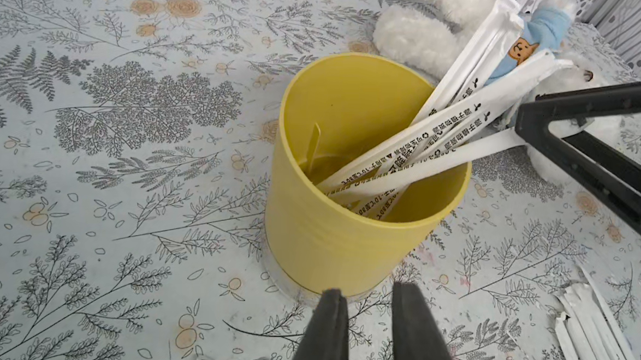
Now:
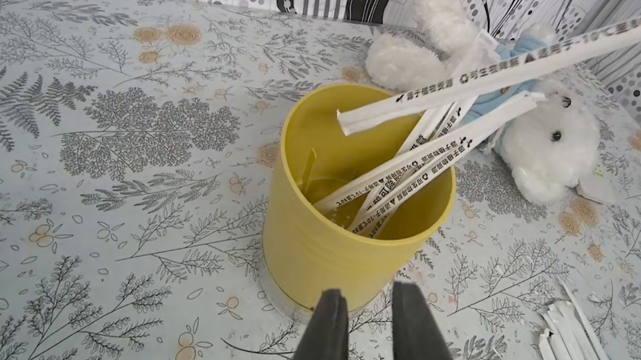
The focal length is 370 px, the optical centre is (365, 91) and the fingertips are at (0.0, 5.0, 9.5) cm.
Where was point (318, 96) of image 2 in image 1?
[321, 66]
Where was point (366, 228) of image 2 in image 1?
[373, 208]
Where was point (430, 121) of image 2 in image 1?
[444, 93]
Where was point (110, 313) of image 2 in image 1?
[107, 294]
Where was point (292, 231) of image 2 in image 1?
[295, 212]
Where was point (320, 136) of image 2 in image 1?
[324, 109]
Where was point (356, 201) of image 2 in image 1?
[363, 178]
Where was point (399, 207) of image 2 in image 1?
[409, 186]
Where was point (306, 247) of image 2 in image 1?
[309, 230]
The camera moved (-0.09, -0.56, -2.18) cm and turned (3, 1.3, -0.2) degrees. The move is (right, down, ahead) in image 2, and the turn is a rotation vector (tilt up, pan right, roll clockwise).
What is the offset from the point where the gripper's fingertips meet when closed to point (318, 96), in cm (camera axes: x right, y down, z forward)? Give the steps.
In image 1: (321, 66)
Lens distortion: small, but non-square pixels can throw off triangulation
Estimated depth ≈ 25.3 cm
Right of the camera = (x - centre x) · depth / focal length = (318 - 365) · 25.3 / 370 = -3.2 cm
Down from the camera = (y - centre y) · depth / focal length = (96 - 91) · 25.3 / 370 = 0.3 cm
From the fingertips = (right, down, depth) - fingertips = (-3.2, 0.3, 25.3) - (0.0, 5.0, 9.5) = (-3.2, -4.7, 15.8) cm
Would the fingertips close on that exact spot? no
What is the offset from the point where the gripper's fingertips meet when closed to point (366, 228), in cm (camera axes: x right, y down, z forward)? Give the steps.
In image 1: (373, 208)
Lens distortion: small
Without the rotation = (373, 208) rotated by (-3, -1.3, 0.2) degrees = (364, 230)
Disparity in x = 364 - 366 = -2 px, too small to triangulate
Estimated depth ≈ 27.1 cm
Right of the camera ≈ 0.0 cm
Down from the camera ≈ 9.4 cm
From the fingertips = (right, down, depth) - fingertips = (0.0, 9.4, 27.1) - (0.0, 5.0, 9.5) = (0.0, 4.4, 17.6) cm
Would the fingertips close on that exact spot? no
